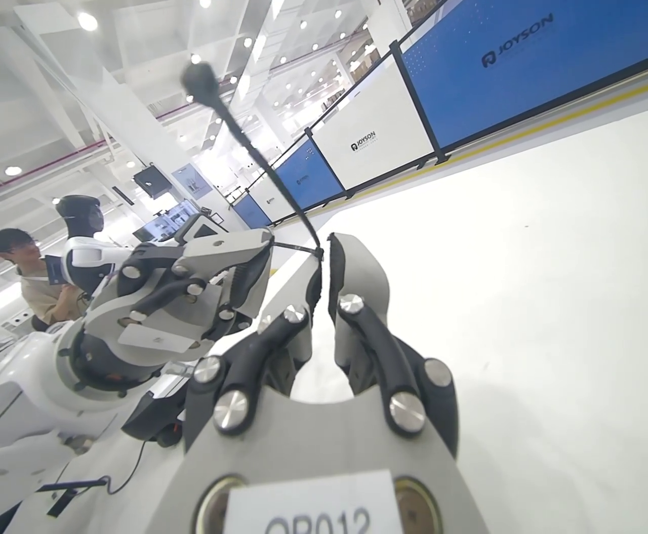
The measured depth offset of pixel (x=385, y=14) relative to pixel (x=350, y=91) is 3.98m.
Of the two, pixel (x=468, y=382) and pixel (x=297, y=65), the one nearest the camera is pixel (x=468, y=382).
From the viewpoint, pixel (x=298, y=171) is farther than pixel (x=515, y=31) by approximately 1.83m.
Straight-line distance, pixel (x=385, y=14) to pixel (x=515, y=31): 6.93m.
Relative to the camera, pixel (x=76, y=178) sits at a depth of 6.16m.
